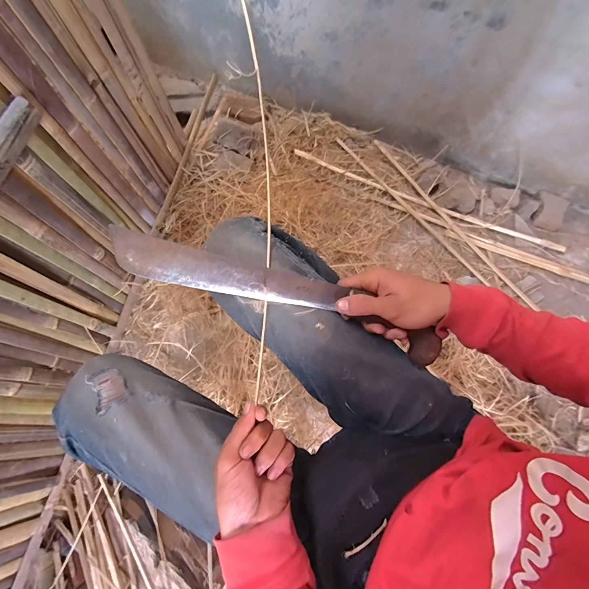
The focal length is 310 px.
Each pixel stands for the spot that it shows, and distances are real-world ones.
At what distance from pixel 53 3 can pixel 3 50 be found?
155 millimetres

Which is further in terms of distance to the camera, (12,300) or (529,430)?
(529,430)

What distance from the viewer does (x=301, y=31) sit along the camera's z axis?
95.3cm

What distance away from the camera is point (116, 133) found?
741 millimetres

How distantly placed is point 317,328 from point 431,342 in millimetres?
147

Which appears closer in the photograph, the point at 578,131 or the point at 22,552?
the point at 22,552

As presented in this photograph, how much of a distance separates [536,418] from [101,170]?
3.870ft

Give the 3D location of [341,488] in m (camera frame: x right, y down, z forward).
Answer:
(0.056, 0.228, 0.365)

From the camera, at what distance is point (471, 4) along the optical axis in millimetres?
711

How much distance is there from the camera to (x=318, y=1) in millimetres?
865

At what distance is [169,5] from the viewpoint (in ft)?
3.621

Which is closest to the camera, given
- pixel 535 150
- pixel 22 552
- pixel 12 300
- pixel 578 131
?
pixel 12 300

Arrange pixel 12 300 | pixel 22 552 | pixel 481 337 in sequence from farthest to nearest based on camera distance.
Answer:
pixel 22 552 > pixel 12 300 > pixel 481 337

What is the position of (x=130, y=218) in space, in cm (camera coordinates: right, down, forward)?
(-44.3, -20.6, 84.0)

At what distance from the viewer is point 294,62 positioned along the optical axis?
3.441 ft

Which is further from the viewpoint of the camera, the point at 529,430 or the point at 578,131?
the point at 578,131

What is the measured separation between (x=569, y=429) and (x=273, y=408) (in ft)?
2.384

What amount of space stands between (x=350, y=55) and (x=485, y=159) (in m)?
0.526

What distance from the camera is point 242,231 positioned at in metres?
0.393

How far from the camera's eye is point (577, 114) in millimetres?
782

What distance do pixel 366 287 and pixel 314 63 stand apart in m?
0.992

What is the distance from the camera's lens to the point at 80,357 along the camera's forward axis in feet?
2.388

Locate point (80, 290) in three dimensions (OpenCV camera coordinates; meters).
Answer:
(-0.487, -0.009, 0.707)
